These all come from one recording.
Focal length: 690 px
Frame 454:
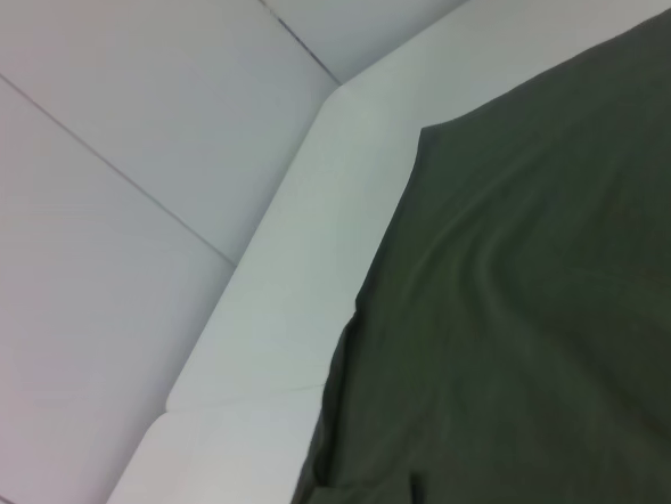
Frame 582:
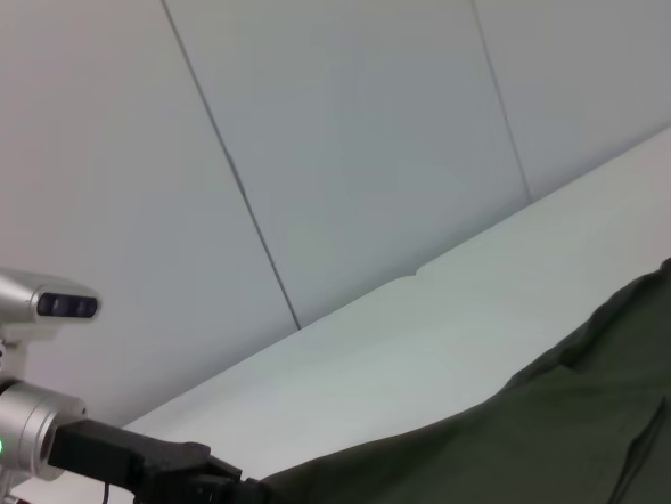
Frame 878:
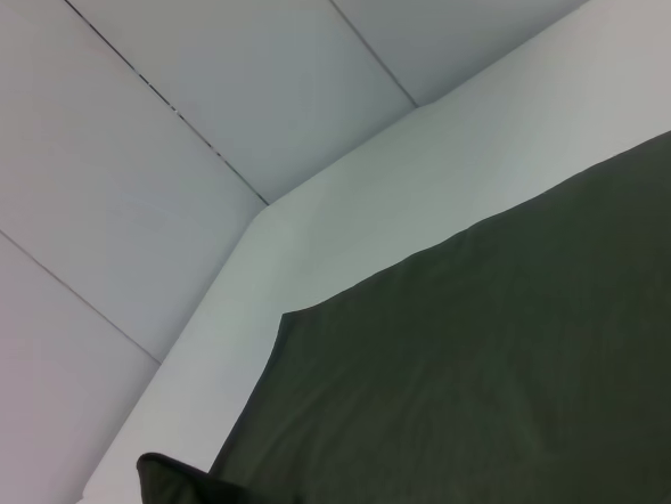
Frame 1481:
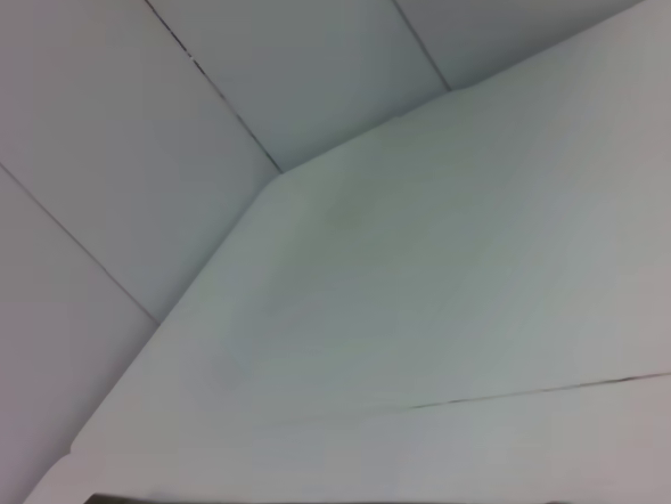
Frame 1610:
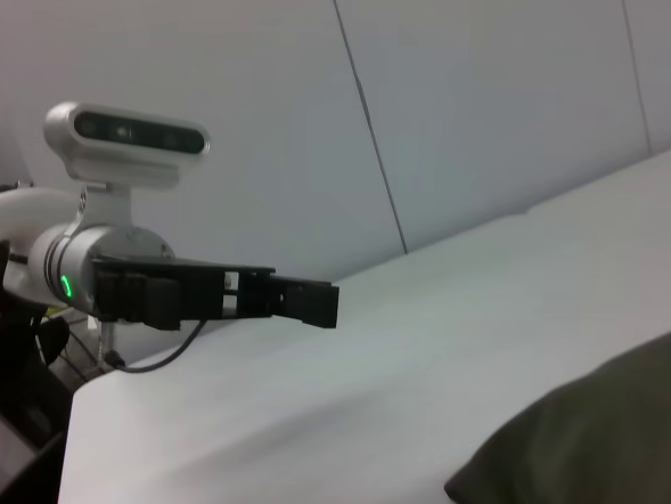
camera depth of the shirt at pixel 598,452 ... 407mm
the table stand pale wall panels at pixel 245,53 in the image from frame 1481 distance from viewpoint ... 1091mm
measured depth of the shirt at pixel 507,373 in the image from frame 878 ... 451mm
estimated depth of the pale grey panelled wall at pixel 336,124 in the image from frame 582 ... 875mm
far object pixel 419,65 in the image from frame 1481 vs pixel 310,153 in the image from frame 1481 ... Pixel 310,153 in the image from frame 1481
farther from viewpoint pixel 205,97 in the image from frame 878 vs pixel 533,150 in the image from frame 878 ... Pixel 205,97 in the image from frame 878
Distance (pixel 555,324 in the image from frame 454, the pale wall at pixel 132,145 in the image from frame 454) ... 644mm
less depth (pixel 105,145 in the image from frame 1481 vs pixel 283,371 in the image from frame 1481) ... Pixel 283,371 in the image from frame 1481
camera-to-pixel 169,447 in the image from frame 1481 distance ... 697mm
